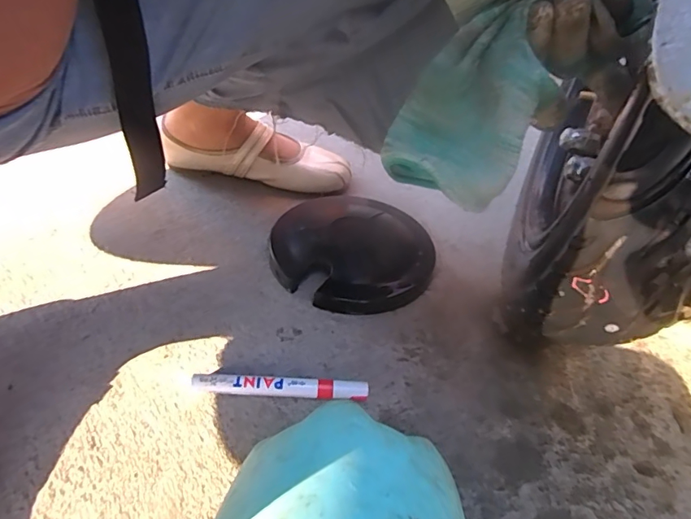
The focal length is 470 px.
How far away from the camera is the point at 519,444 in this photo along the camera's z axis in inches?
14.73

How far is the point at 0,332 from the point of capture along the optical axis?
41.7cm

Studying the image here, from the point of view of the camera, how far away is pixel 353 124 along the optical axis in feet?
1.617

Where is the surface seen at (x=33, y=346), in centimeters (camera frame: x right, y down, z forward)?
(-27.0, 7.5, 40.7)

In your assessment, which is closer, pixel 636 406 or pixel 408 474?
pixel 408 474

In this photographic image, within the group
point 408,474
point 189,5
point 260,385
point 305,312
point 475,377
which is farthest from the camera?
point 305,312

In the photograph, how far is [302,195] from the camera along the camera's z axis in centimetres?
61.5

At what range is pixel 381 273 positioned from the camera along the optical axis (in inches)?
19.18

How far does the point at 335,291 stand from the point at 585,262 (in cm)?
25.6

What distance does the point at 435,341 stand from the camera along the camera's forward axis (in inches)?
17.58

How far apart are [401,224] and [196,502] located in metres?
0.350

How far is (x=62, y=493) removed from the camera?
319 millimetres

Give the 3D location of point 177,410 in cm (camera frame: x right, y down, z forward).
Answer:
(-13.3, 12.0, 37.3)

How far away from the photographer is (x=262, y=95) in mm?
519

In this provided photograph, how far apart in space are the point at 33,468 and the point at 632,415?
1.540 ft

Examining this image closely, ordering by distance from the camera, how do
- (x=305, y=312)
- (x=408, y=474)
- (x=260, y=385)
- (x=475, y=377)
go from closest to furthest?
(x=408, y=474), (x=260, y=385), (x=475, y=377), (x=305, y=312)

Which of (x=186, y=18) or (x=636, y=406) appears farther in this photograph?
(x=636, y=406)

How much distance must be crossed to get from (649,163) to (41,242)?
548 mm

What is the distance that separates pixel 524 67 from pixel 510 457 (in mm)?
286

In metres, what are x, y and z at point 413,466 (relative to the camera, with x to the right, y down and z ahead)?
(0.032, 0.098, 0.223)

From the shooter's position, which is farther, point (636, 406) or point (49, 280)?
point (49, 280)

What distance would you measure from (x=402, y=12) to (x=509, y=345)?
30.5cm

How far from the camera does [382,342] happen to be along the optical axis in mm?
440
